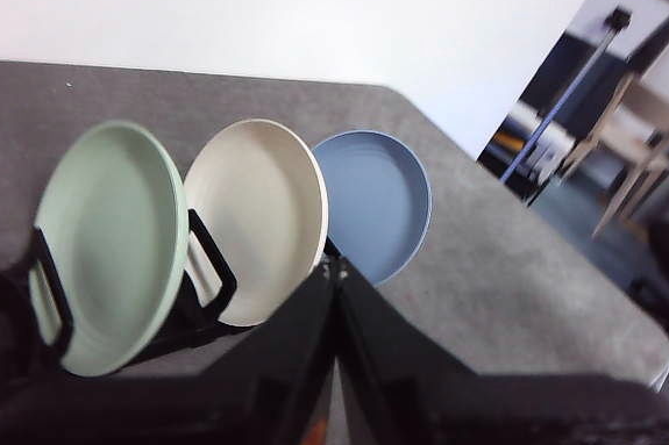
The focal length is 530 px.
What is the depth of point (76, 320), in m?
0.445
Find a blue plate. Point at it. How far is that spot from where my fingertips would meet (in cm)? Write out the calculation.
Where the fingertips would meet: pixel (334, 275), depth ~ 13.3 cm
Blue plate: pixel (376, 177), depth ~ 63.6 cm
Forward = object depth - fingertip depth = 63.6 - 13.3 = 50.3 cm
Right of the fingertips ~ 5.0 cm
Down from the fingertips ~ -1.8 cm
Distance = sqrt(forward**2 + right**2 + down**2) = sqrt(50.3**2 + 5.0**2 + (-1.8)**2) = 50.6 cm
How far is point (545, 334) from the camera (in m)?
0.744
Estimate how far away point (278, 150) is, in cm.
52.0
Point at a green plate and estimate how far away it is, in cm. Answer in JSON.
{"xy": [112, 217], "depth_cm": 46.4}
